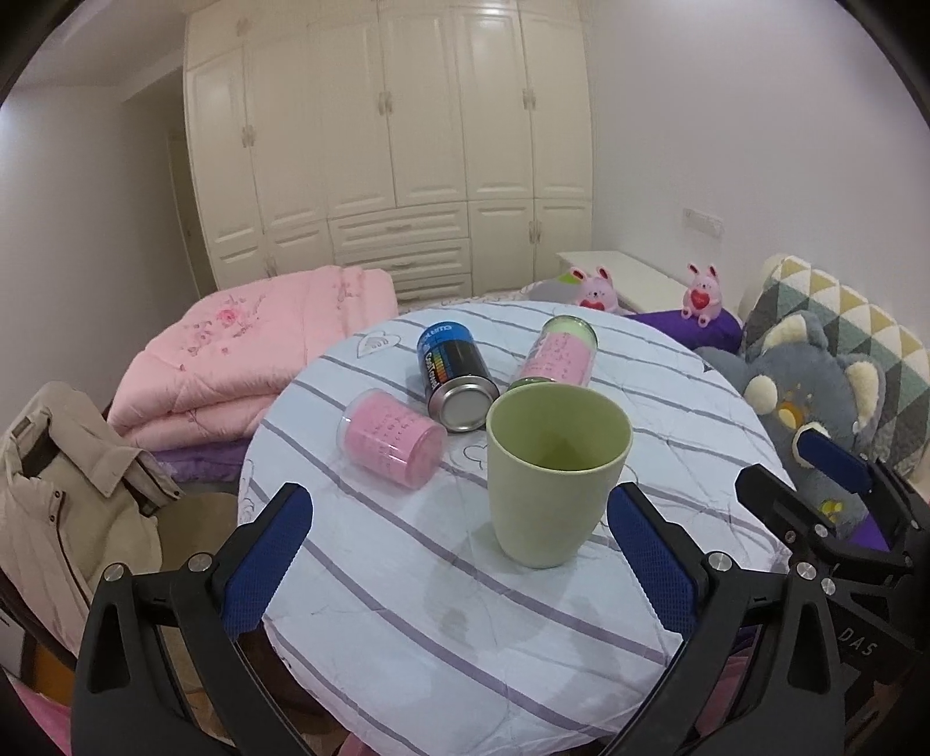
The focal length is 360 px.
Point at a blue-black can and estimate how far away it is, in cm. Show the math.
Location: (457, 378)
Endpoints: (425, 391), (485, 362)
Span in the image = sqrt((485 - 425)**2 + (391 - 362)**2) = 67 px
True span ~ 6.0 cm
Distance = focal length * true span / span in the image = 360 * 6.0 / 67 = 32.2 cm
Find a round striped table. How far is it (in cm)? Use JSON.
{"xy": [465, 628], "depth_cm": 17.7}
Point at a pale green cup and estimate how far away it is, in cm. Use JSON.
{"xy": [555, 474], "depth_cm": 15.3}
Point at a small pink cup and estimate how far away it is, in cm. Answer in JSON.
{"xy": [393, 437], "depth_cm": 26.0}
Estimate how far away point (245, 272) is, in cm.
181.3
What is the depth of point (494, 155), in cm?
172.3
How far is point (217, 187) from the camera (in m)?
1.496
